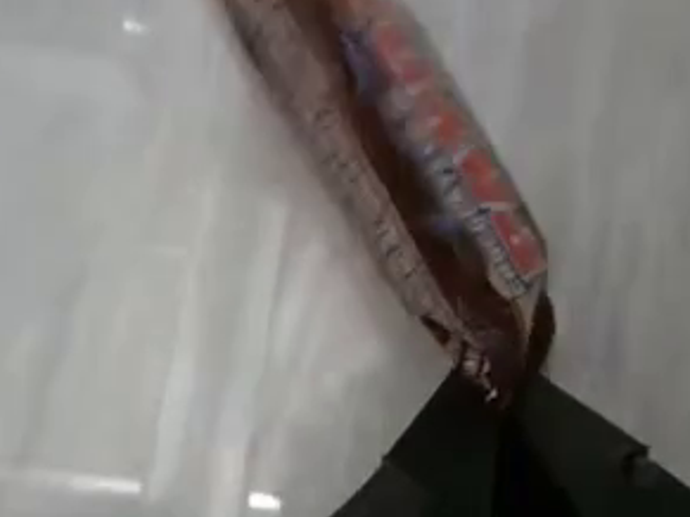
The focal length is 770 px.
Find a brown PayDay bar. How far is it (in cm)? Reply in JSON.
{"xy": [333, 39], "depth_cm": 11.1}
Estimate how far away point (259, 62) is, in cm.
11.8
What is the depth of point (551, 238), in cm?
12.3
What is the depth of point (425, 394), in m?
0.117
